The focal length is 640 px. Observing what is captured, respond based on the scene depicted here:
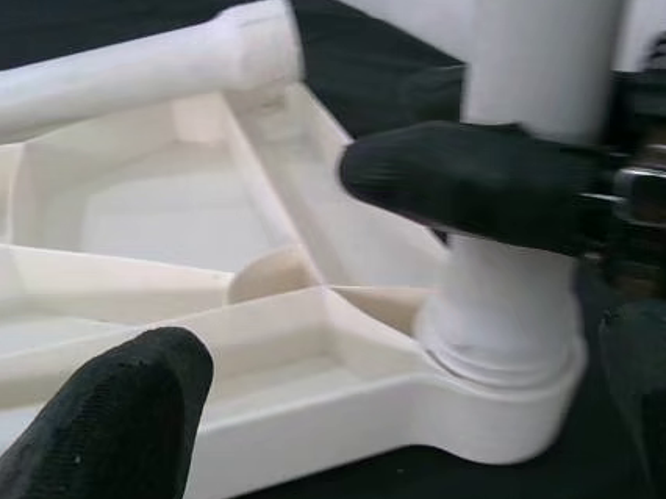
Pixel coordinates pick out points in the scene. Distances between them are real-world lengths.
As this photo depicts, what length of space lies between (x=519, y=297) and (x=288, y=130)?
10.03 inches

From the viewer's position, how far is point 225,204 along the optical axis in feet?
1.07

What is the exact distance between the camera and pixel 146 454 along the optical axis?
7.5cm

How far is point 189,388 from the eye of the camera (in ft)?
0.30

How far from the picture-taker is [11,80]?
364 millimetres

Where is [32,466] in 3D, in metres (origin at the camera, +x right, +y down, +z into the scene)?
(-0.031, 0.022, 0.064)

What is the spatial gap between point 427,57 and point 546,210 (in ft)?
1.56

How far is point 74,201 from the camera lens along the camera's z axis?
330 mm

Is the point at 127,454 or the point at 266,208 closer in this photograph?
the point at 127,454

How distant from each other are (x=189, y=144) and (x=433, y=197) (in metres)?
0.27

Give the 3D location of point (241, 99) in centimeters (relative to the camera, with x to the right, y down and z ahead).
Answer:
(-5.9, -9.7, 41.4)

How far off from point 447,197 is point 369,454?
0.351ft

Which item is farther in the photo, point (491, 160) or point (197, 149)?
point (197, 149)

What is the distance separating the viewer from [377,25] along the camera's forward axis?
0.65 m

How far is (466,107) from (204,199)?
0.651 feet

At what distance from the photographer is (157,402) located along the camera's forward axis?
3.15 inches

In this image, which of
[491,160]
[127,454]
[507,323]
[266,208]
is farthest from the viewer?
[266,208]

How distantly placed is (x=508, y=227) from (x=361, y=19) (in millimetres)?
592

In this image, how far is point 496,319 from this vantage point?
0.19 metres

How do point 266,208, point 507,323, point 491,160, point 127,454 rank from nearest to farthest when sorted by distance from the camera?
point 127,454
point 491,160
point 507,323
point 266,208

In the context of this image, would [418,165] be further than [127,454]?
Yes

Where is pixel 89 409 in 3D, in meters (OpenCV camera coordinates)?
(-0.028, 0.018, 0.072)

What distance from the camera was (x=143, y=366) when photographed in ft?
0.27
